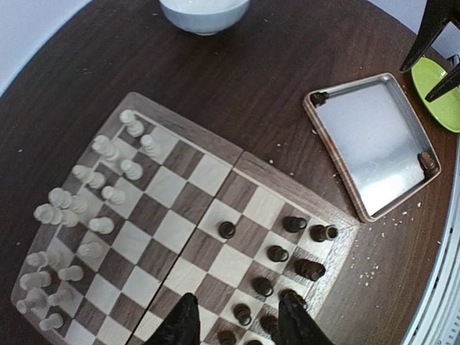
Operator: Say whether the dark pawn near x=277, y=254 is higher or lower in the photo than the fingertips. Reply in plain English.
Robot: The dark pawn near x=277, y=254 is higher in the photo.
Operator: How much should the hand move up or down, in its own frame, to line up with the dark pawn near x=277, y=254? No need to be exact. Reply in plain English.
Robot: The TCP, moving up or down in the end effector's frame to center on the dark pawn near x=277, y=254, needs to go 5 centimetres down.
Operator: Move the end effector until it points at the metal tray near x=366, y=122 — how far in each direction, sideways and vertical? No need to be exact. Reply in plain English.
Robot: The horizontal and vertical correction to target the metal tray near x=366, y=122 is 17 centimetres right and 4 centimetres up.
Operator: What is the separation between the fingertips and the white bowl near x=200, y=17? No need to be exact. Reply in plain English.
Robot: From the fingertips, the distance to the white bowl near x=200, y=17 comes to 28 centimetres.
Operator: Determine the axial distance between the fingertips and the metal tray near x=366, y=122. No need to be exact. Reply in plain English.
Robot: In the pointing direction, the distance still to close between the jaws and the metal tray near x=366, y=122 is 23 centimetres.
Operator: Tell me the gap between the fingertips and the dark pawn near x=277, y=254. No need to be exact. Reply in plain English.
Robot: From the end effector fingertips to the dark pawn near x=277, y=254 it is 11 centimetres.
